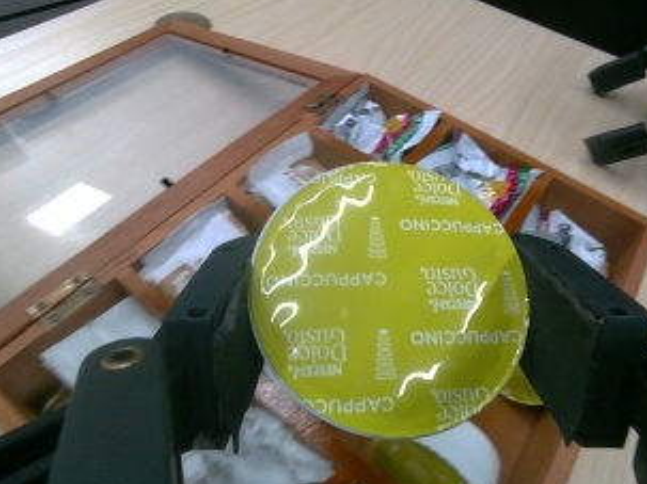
[request] Need depth of the round yellow-green foil-lidded coffee capsule at (387, 297) from the camera. A rough figure will do.
[reply] Roughly 9 centimeters from the viewpoint.
[request] Quick one: depth of the spot at (265, 3)? A rough figure will do.
[reply] About 45 centimeters from the camera.
[request] Depth ordering question: the spot at (203, 333) in front of the spot at (13, 305) relative to the camera? Yes or no?
[reply] Yes
[request] The spot at (494, 427) — depth? A rough figure will do.
[reply] Looks like 22 centimeters.
[request] Depth reading at the spot at (54, 9)? A rough figure will do.
[reply] It's about 143 centimeters away.
[request] Please tell me the depth of the spot at (566, 369) as seen from the camera. A rough figure will do.
[reply] The camera is 7 centimeters from the spot at (566, 369).
[request] What's the length of the vector from the spot at (65, 237) to the spot at (566, 369)? A rough figure will do.
[reply] They're about 25 centimeters apart.
